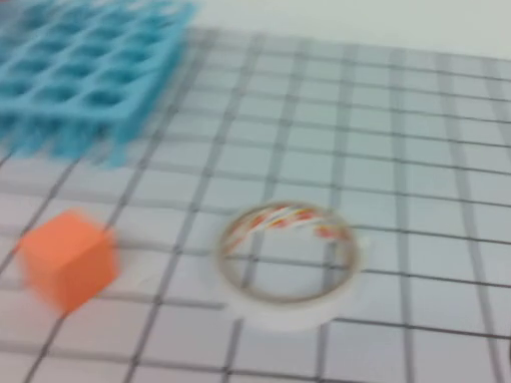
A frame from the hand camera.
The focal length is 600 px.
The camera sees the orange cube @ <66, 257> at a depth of 0.323m.
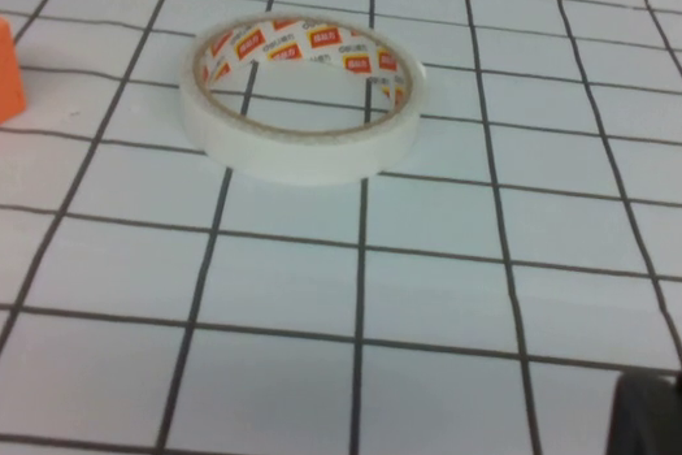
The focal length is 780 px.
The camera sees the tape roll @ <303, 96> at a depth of 0.317m.
